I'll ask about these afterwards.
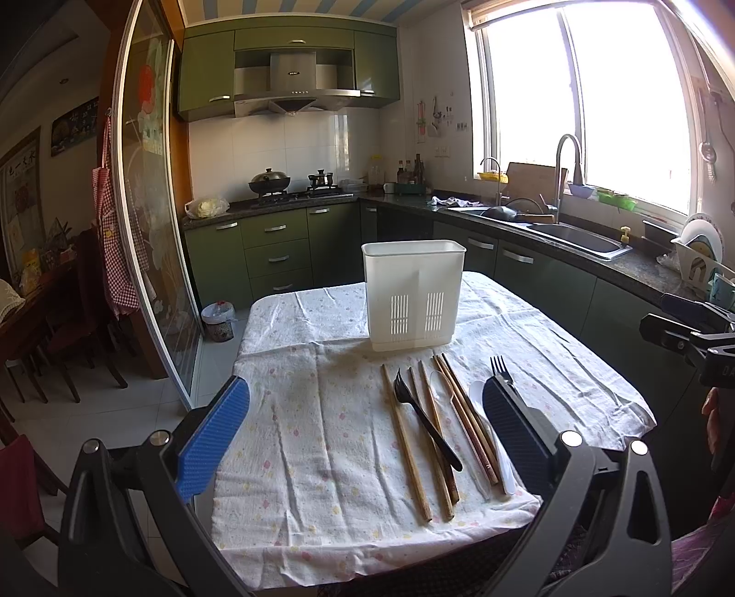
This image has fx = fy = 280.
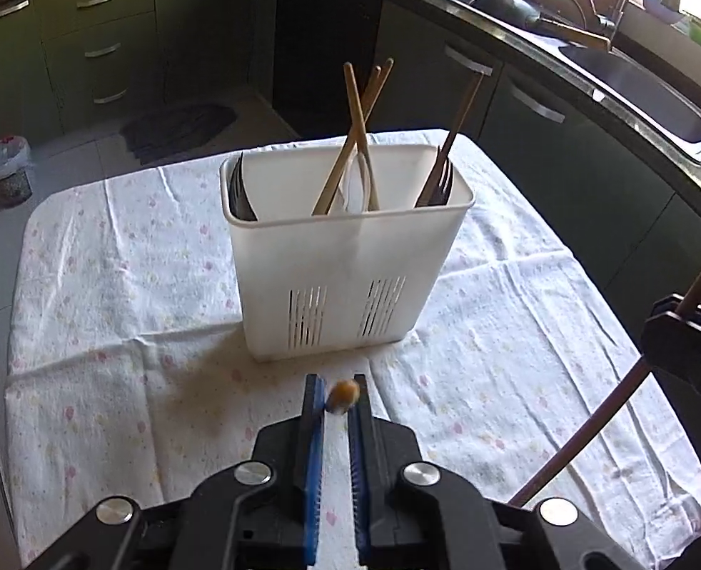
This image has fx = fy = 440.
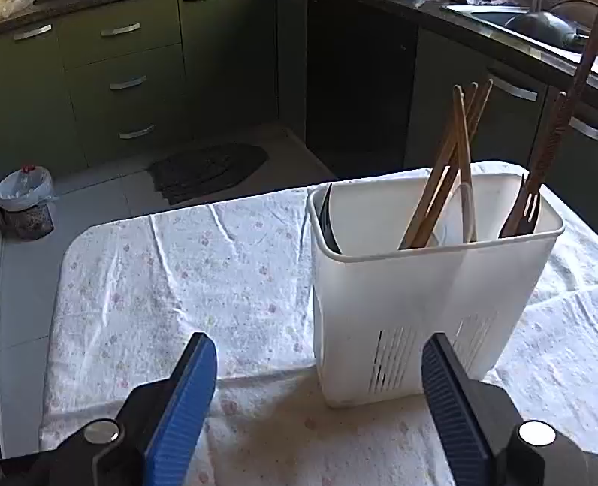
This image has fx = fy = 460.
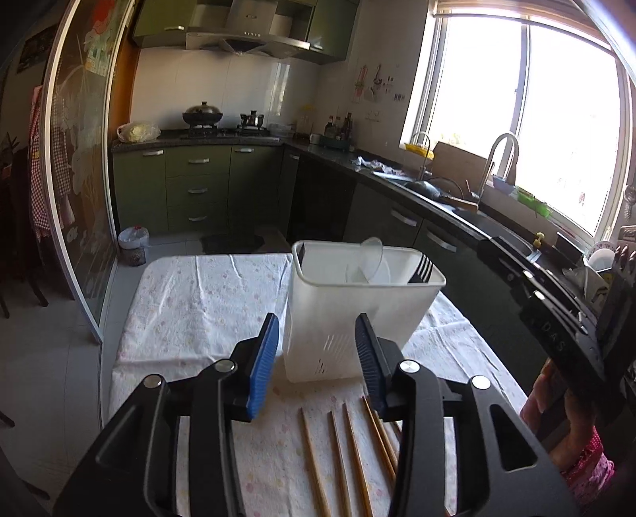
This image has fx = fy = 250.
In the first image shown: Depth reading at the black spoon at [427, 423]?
Roughly 29.6 centimetres.
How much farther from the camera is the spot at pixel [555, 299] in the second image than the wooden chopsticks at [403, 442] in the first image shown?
14.6 centimetres.
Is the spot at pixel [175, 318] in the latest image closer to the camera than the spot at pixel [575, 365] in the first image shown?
Yes.
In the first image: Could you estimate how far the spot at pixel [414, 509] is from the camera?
Roughly 20.7 centimetres.
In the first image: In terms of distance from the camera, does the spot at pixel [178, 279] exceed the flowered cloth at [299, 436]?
Yes.
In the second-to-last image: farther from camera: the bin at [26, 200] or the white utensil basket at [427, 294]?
The bin.
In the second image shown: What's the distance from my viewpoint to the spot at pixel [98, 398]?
Roughly 30.0 centimetres.
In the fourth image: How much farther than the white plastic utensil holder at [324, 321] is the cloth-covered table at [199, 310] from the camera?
Roughly 12.3 centimetres.
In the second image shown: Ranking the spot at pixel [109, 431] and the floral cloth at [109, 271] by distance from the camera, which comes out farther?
The floral cloth at [109, 271].
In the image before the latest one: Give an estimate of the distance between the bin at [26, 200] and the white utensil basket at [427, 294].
Roughly 166.4 centimetres.
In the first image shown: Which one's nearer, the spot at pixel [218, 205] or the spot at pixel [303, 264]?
The spot at pixel [218, 205].
